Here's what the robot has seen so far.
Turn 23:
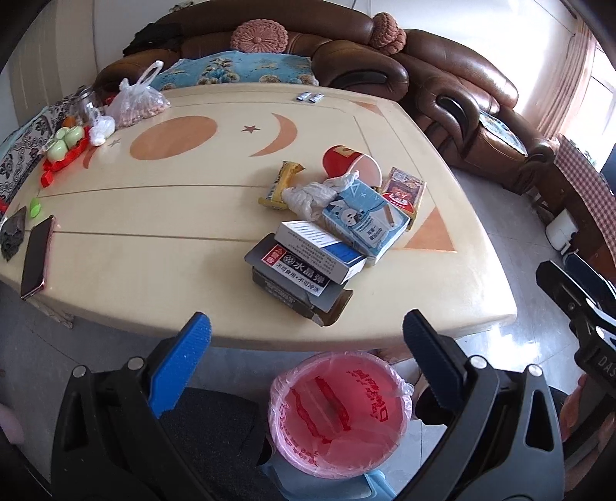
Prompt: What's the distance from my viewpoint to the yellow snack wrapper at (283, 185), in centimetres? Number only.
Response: 30.5

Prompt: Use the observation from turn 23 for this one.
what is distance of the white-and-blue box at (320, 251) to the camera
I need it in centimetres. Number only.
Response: 22.1

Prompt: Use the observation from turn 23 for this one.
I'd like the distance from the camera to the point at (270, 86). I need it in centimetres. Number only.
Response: 62.8

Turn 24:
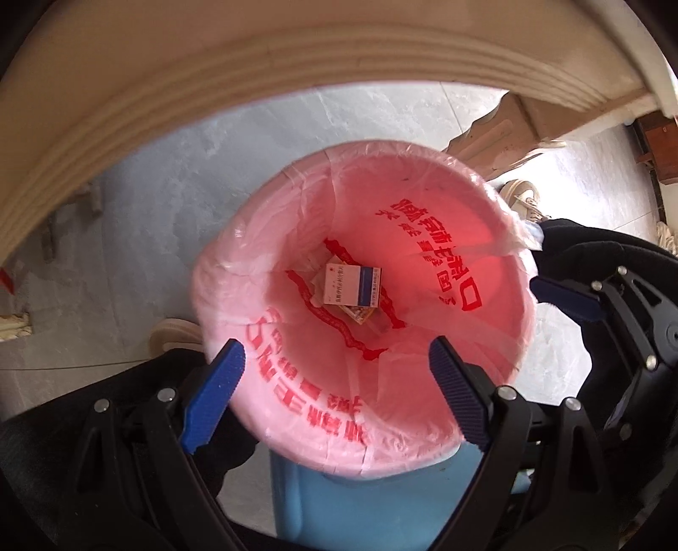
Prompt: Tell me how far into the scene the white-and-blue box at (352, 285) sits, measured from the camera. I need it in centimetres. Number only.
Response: 39.0

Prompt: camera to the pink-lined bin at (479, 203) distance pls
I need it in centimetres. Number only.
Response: 18.3

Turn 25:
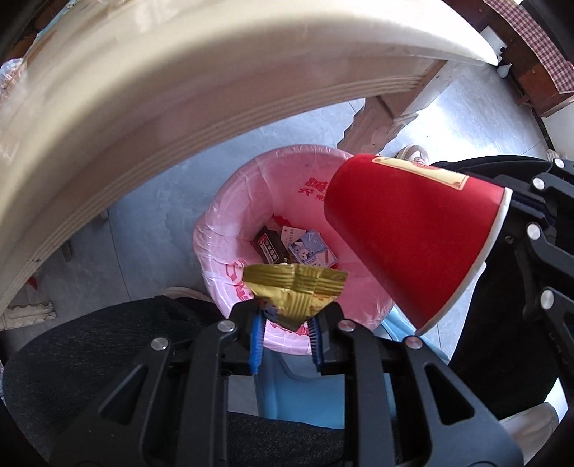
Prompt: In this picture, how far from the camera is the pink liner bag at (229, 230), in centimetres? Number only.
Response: 29.8

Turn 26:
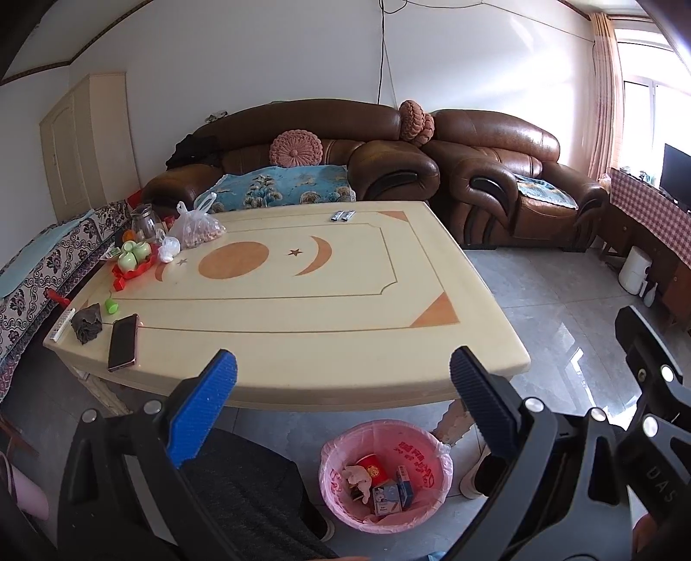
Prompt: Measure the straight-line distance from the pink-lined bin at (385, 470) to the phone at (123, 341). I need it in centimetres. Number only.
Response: 69.5

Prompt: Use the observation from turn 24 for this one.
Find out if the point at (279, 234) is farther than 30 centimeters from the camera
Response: no

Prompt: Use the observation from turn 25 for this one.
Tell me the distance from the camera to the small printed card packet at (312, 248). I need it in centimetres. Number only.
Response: 43.2

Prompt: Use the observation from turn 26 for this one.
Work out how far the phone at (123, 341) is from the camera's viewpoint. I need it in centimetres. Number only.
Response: 40.7

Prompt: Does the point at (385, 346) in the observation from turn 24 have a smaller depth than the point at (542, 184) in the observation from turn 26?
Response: yes

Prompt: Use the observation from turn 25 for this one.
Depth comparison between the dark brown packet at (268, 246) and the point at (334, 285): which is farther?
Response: dark brown packet at (268, 246)

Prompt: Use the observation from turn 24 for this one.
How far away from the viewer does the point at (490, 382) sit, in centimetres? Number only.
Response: 7.5

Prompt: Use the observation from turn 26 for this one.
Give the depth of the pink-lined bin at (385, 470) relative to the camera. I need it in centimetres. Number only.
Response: 54.7

